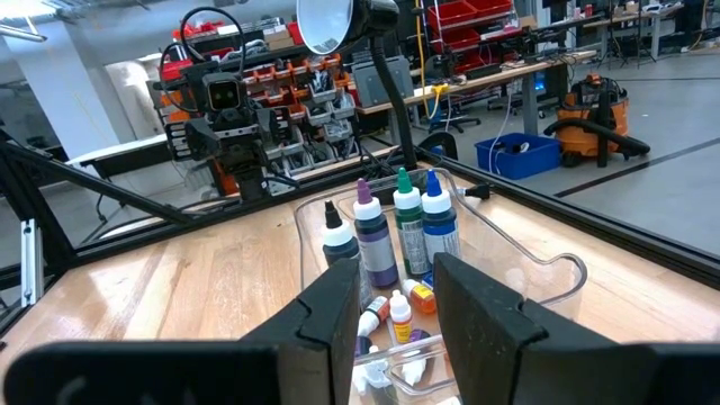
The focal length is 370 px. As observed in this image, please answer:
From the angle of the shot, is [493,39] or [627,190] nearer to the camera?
[627,190]

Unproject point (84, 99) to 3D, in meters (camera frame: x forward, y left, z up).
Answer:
(3.770, 2.889, 1.086)

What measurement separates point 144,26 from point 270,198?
4105 mm

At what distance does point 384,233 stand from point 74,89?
464.7 centimetres

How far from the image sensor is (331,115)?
2.293 meters

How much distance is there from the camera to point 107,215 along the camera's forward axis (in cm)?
340.4

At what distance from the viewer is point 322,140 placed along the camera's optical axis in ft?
7.832

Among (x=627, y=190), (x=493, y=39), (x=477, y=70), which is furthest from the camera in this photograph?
(x=493, y=39)

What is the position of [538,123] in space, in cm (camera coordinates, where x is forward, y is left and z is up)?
(303.7, -147.9, 67.2)

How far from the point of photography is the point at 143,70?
3863mm

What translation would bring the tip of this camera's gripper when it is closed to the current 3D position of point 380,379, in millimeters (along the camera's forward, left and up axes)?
(156, -4, -110)

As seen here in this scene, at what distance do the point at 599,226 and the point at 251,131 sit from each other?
0.476 metres

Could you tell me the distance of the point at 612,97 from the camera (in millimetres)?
2449

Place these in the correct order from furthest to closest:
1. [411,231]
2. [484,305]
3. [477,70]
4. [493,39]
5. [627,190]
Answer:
[493,39]
[477,70]
[627,190]
[411,231]
[484,305]

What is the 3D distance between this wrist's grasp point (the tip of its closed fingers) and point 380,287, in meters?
0.285

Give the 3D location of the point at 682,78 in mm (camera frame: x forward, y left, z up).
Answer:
(4098, -3638, 1422)

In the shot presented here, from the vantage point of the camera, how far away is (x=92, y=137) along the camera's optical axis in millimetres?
3878

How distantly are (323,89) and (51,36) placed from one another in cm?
325.4

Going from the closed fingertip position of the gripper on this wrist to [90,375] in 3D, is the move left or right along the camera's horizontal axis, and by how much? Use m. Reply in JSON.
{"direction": "left", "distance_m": 0.037}

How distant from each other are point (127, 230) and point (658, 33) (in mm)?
5758

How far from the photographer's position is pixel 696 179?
2101mm

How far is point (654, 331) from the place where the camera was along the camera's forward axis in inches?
10.47

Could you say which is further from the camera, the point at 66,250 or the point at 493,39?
the point at 493,39

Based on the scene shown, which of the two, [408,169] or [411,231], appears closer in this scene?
[411,231]

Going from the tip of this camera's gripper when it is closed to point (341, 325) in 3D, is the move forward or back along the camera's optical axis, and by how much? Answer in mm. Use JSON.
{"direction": "back", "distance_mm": 42}

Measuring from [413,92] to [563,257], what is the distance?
2.104 metres

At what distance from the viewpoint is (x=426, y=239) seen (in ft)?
1.203
